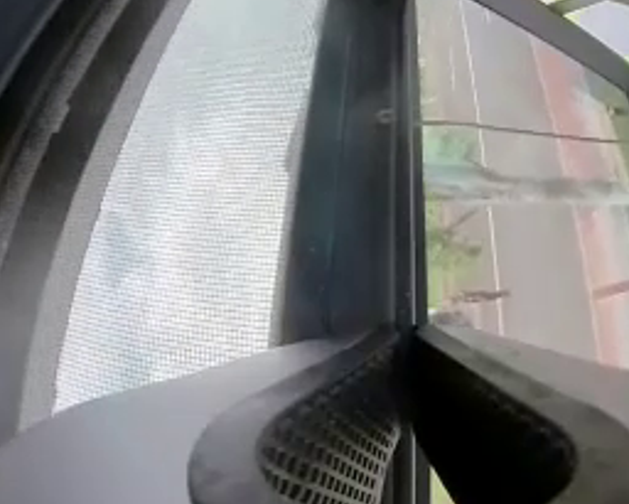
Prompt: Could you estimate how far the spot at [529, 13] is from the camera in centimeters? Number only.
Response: 41.8

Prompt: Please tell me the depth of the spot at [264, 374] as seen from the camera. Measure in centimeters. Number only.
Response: 8.6

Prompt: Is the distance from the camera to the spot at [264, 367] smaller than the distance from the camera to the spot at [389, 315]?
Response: Yes.

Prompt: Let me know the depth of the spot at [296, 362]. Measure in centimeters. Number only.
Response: 9.2

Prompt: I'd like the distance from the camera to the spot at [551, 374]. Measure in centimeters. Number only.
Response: 7.0

